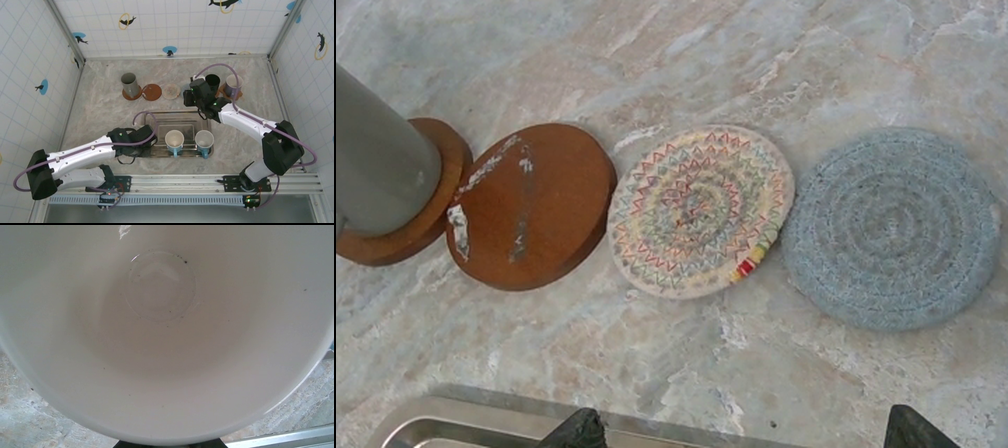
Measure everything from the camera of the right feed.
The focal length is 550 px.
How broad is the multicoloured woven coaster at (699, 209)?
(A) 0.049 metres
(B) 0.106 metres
B
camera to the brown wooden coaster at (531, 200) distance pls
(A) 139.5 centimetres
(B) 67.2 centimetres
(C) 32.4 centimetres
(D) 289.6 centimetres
C
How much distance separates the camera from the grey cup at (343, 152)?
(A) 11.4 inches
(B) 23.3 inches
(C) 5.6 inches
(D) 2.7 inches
A
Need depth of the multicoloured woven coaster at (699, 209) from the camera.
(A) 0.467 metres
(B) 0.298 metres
B
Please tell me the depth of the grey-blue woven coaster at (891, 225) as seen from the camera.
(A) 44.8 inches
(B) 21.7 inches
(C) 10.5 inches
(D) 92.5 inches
C
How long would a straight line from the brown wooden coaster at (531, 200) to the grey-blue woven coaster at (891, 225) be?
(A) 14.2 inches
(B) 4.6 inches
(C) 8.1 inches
C
